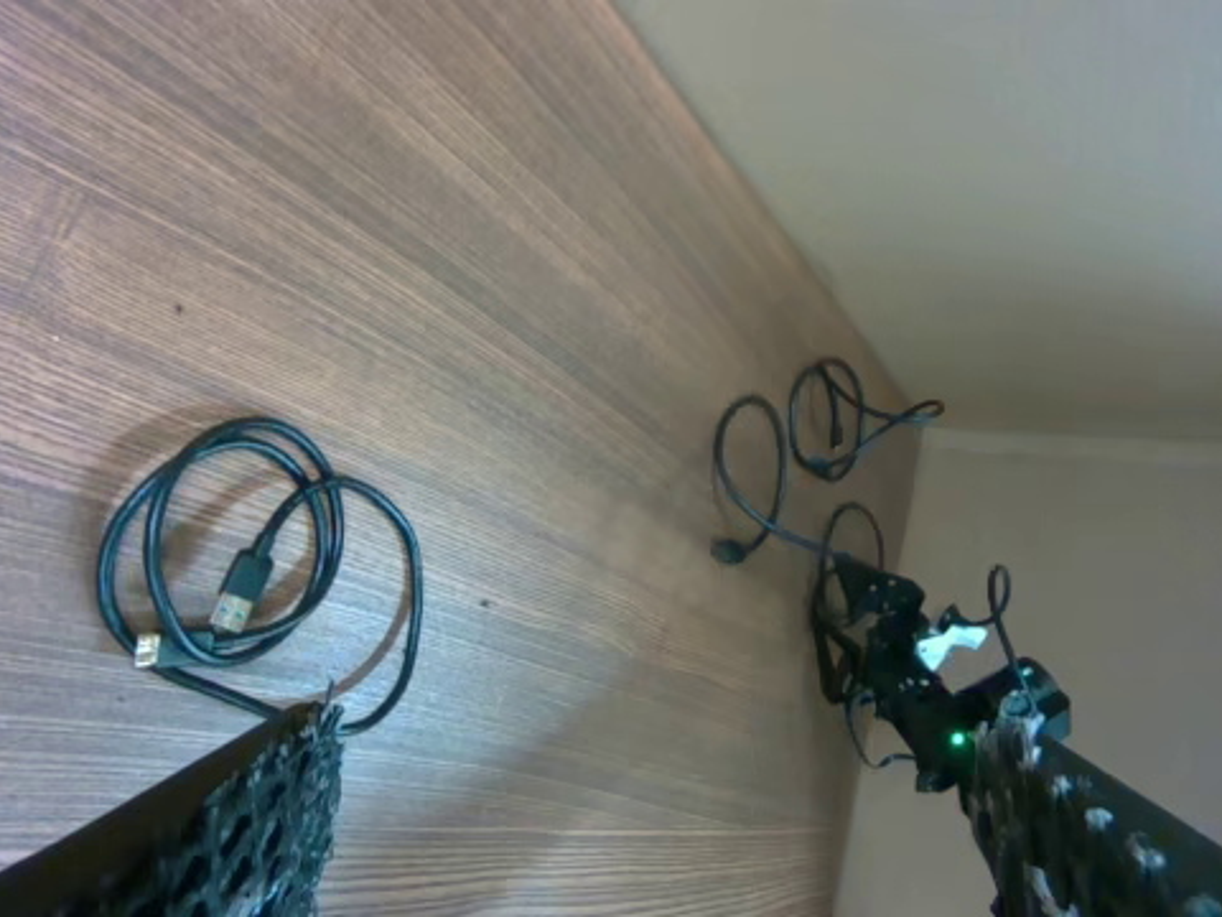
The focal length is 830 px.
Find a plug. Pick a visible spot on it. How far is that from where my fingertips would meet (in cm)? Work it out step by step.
Where the fingertips would meet: pixel (662, 753), depth ≈ 9.5 cm
Plug: pixel (253, 564), depth ≈ 33.4 cm
Ahead = object depth - fingertip depth = 33.4 - 9.5 = 23.9 cm
Right of the fingertips ≈ -16.9 cm
Down from the fingertips ≈ 0.8 cm
Distance = √(ahead² + right² + down²) = √(23.9² + (-16.9)² + 0.8²) = 29.3 cm
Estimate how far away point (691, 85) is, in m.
0.588
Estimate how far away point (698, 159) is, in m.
0.615
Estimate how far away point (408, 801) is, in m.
0.432
